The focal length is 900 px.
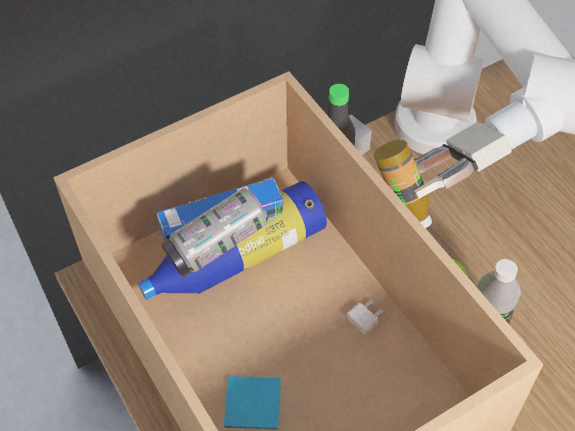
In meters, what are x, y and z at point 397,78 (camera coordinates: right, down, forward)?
(0.266, -0.331, 2.177)

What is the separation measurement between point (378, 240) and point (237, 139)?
0.923 ft

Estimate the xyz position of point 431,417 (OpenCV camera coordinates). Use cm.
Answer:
(20.9, 29.3, 130.9)

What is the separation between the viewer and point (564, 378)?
4.419ft

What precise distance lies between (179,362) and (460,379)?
0.42 metres

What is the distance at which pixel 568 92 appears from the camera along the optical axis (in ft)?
4.30

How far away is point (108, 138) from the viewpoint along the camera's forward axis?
1784 mm

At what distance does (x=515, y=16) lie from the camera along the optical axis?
138.6cm

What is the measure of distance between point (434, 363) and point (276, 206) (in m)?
0.34

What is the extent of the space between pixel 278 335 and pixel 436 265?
0.963ft

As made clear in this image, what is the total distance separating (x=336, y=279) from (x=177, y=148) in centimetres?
32.8

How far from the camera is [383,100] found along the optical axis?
221.3 cm

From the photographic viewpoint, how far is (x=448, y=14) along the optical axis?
147.8 cm

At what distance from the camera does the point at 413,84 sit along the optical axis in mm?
1508

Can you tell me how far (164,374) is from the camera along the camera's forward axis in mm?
1176

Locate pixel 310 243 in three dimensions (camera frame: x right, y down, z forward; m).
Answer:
(0.038, 0.046, 1.490)

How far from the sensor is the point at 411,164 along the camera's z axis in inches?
51.15
